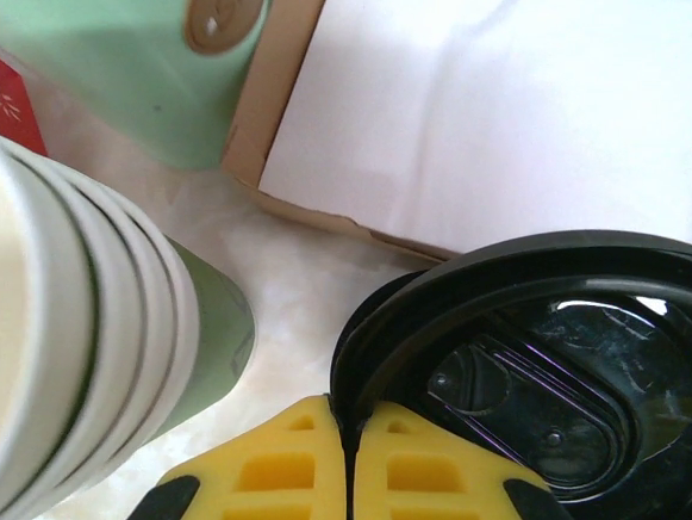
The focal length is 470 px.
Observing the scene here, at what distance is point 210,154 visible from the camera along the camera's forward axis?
0.229 metres

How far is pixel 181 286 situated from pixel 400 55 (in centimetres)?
15.9

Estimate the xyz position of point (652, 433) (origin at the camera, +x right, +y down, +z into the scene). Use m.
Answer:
(0.061, 0.034, 0.092)

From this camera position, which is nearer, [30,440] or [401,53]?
[30,440]

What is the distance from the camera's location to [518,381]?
9.4cm

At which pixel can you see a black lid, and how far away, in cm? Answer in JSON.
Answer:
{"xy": [547, 372], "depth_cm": 9.3}

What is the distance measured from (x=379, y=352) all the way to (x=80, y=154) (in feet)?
0.781

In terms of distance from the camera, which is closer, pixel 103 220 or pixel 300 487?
pixel 300 487

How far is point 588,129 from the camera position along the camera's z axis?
20.3 centimetres

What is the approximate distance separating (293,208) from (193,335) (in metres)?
0.073

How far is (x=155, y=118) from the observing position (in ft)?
0.622

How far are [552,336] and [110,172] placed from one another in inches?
9.37

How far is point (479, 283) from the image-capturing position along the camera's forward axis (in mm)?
79

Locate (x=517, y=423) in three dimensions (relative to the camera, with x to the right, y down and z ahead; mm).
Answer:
(35, 34, 96)

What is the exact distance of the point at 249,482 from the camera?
7.0 centimetres

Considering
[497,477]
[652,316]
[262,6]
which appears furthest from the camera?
[262,6]

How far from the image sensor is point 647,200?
0.196m

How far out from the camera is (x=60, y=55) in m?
0.147
